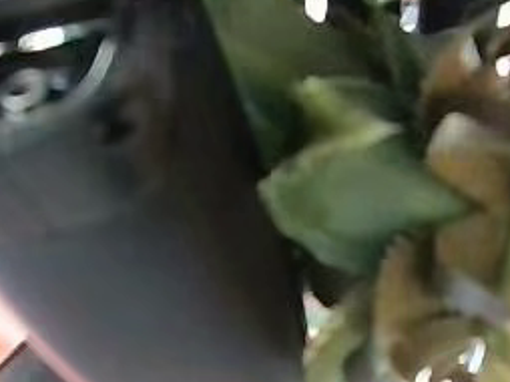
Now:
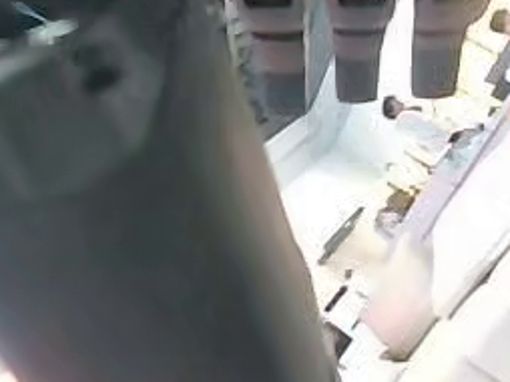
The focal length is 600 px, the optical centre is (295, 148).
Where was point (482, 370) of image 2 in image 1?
hidden
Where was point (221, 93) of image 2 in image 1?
moved
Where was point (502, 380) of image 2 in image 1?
hidden
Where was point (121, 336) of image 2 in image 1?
on the gripper
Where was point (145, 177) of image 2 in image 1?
on the gripper
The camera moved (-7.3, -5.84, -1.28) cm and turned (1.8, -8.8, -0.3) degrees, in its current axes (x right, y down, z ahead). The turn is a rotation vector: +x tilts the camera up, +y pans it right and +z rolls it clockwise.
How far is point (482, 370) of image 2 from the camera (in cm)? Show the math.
Match in image 1: hidden, so can't triangulate
Depth ≈ 148.7 cm
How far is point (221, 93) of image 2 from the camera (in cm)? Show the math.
Match in image 1: it moved, so can't triangulate
Depth ≈ 6.5 cm
